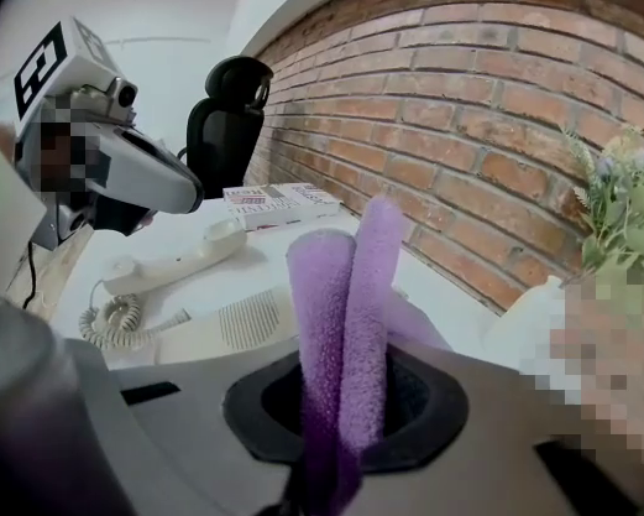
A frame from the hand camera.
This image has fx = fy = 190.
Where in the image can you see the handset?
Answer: x=181, y=254
